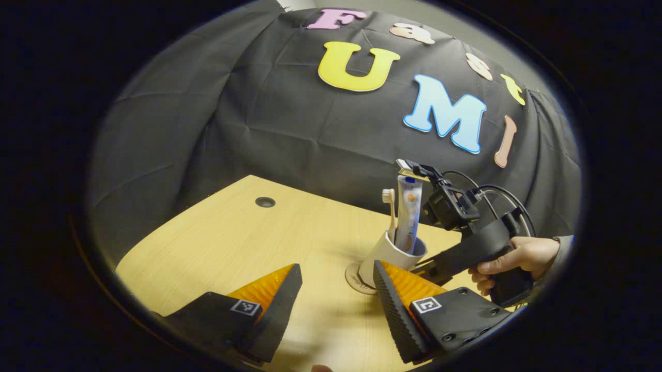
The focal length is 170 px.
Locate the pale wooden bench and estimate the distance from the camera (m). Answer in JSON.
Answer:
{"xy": [232, 243], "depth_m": 0.293}

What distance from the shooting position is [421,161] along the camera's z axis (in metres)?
0.687

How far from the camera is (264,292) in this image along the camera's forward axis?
8.7 cm

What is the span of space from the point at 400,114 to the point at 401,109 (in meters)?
0.027

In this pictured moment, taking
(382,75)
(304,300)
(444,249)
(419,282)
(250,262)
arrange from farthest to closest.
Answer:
(382,75), (444,249), (250,262), (304,300), (419,282)

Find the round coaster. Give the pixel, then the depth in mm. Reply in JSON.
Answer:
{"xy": [356, 276], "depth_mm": 299}

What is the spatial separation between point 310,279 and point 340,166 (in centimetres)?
57.0

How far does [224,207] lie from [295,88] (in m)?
0.659

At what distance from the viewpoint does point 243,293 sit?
0.082 meters

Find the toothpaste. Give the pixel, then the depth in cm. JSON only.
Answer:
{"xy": [408, 214], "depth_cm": 25.0}

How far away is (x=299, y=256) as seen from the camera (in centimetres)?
32.5

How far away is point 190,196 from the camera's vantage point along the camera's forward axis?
32.88 inches

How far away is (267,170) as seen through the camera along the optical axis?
30.45 inches

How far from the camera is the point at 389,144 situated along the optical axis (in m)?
0.690

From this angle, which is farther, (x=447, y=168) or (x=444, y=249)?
(x=447, y=168)

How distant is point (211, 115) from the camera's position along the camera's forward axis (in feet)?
2.203

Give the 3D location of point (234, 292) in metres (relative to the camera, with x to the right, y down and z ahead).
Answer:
(-0.070, 0.084, 0.079)

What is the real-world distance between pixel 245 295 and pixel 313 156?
70.5 centimetres

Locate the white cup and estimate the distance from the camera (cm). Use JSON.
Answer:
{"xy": [385, 256], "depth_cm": 25.0}

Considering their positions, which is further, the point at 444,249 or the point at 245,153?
the point at 245,153

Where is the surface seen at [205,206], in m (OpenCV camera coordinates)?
(-0.364, 0.057, 0.370)
